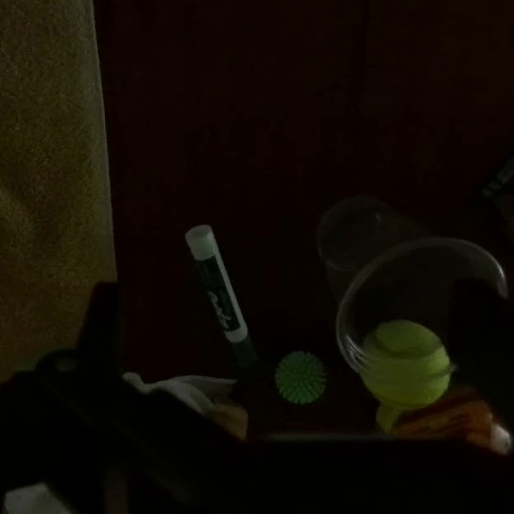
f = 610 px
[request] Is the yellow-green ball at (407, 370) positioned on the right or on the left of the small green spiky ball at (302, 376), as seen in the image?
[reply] Right.
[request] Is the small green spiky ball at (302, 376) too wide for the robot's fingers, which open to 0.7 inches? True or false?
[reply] True.
